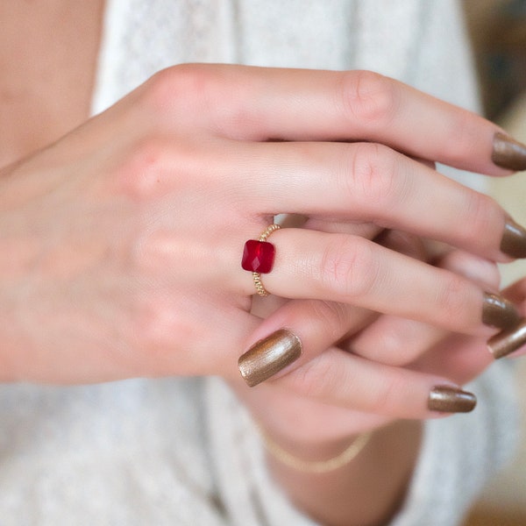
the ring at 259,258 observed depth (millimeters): 257
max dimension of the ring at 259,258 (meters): 0.019
